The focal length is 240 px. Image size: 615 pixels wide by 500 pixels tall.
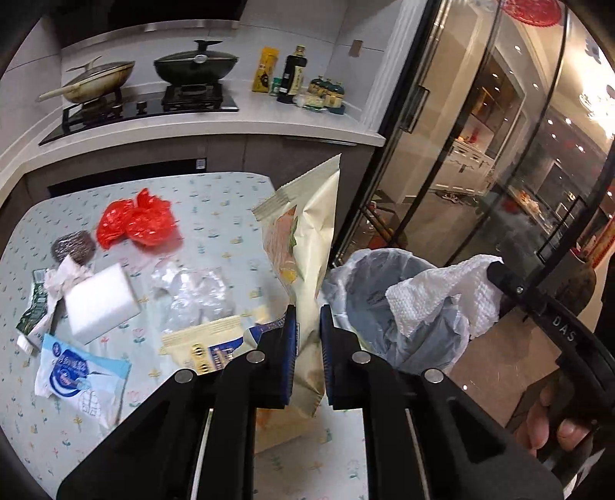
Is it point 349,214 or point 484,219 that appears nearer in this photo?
point 484,219

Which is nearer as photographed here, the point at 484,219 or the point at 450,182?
the point at 484,219

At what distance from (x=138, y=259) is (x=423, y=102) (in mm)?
997

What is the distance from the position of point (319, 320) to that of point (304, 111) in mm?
900

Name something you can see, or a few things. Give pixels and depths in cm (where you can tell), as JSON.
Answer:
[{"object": "green carton", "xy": [33, 312]}, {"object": "clear crumpled bag", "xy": [192, 289]}, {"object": "bin", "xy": [369, 292], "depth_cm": 51.5}, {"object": "white sponge block", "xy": [100, 304]}, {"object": "floral table", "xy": [215, 208], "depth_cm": 39.4}, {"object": "cream snack bag", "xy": [308, 231], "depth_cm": 12.1}]

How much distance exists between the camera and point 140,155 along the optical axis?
1.685 feet

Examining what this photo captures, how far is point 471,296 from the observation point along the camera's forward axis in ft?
0.55

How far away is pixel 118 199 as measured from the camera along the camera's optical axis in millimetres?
349

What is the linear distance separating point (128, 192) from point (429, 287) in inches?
20.89

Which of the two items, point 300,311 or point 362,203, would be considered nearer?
point 300,311

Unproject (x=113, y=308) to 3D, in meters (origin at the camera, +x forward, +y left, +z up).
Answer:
(0.196, 0.223, -0.067)

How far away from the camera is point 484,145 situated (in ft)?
1.71

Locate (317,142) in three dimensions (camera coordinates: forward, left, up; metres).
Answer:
(0.742, -0.031, 0.363)

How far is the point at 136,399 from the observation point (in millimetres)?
161

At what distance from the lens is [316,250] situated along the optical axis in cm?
12.0

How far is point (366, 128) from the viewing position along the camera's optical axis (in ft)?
2.78

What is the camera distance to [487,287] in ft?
0.51

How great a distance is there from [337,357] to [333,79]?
1.31 m
